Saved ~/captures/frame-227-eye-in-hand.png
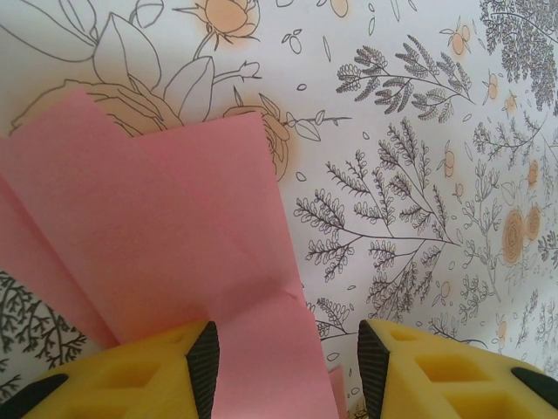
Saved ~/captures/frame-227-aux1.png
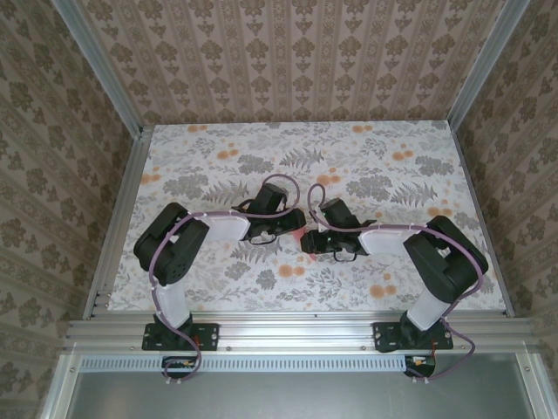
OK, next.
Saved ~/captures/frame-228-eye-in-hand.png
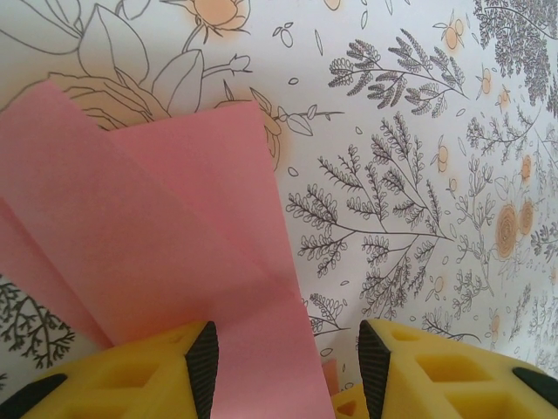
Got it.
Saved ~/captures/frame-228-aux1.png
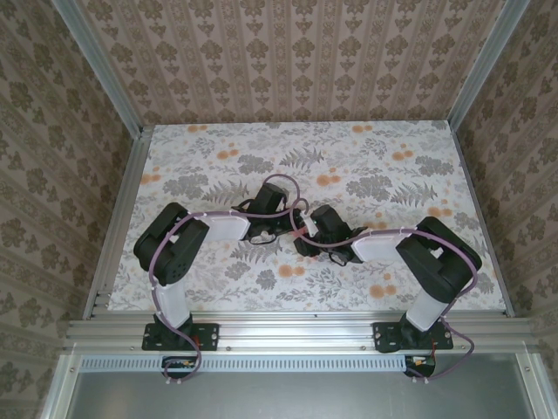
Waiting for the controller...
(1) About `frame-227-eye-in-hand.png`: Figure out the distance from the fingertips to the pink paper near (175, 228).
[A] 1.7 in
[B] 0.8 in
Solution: A
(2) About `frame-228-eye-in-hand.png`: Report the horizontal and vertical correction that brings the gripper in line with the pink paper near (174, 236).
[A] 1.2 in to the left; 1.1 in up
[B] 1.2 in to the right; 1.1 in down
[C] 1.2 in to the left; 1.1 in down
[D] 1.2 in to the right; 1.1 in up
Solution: A
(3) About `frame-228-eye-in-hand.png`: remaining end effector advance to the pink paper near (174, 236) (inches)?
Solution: 0.3 in
